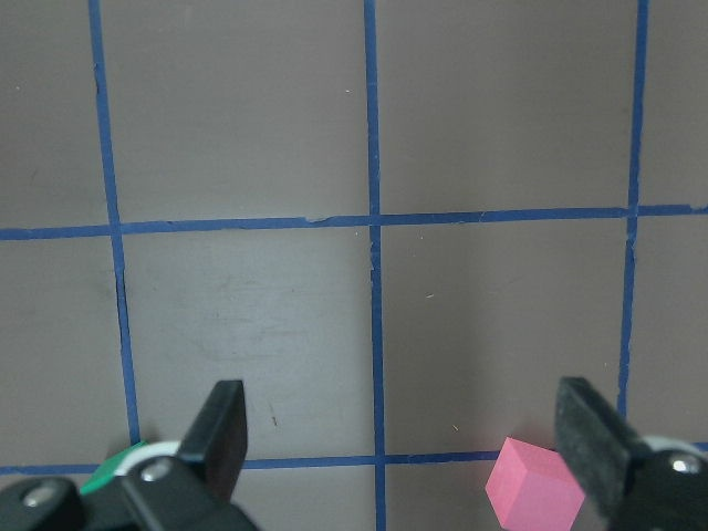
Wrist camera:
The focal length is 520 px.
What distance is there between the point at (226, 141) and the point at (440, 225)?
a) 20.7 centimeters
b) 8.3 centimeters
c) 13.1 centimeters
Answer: a
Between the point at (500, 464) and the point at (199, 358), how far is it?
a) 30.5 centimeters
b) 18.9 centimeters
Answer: a
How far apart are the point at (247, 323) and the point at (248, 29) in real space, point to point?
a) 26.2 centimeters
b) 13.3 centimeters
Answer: a
